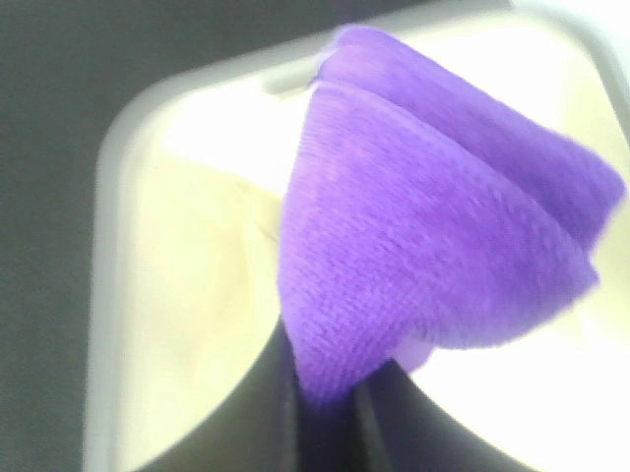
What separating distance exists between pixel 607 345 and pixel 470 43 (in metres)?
0.294

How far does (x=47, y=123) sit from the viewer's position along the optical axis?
1.846 feet

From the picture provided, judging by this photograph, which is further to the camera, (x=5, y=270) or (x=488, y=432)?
(x=5, y=270)

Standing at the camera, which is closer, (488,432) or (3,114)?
(488,432)

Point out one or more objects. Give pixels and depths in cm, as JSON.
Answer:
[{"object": "white basket", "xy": [106, 296], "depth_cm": 48.0}]

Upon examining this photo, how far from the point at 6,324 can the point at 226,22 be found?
392mm

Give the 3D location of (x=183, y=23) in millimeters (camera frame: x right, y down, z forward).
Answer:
(-151, -226, 571)

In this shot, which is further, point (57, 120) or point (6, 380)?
point (57, 120)

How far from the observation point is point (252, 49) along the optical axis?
21.09 inches

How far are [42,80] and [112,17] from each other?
4.37 inches

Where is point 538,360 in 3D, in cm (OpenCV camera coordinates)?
(17.4, 11.0, 38.7)

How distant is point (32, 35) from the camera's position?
24.04 inches

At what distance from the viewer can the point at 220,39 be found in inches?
21.69

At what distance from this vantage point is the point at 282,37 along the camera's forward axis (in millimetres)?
532

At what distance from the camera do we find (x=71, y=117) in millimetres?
558

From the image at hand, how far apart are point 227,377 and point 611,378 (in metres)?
0.303

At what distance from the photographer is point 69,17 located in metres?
0.607

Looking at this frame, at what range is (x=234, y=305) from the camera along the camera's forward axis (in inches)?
17.46
